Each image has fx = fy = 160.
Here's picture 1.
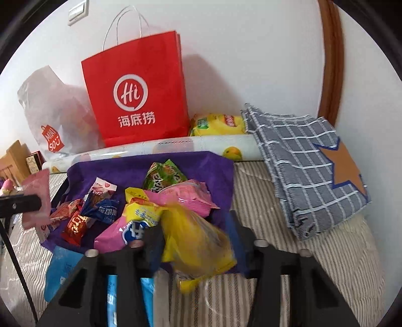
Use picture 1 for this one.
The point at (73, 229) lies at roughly 7 inches from the camera.
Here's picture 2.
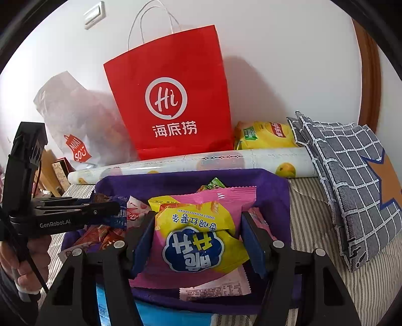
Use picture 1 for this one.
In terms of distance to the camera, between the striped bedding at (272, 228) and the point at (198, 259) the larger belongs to the striped bedding at (272, 228).
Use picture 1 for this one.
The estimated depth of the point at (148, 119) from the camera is 12 inches.
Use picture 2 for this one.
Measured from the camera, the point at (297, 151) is 10 inches away.
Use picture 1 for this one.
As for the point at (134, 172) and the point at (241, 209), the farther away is the point at (134, 172).
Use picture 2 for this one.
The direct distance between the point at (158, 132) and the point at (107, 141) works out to 6 inches.
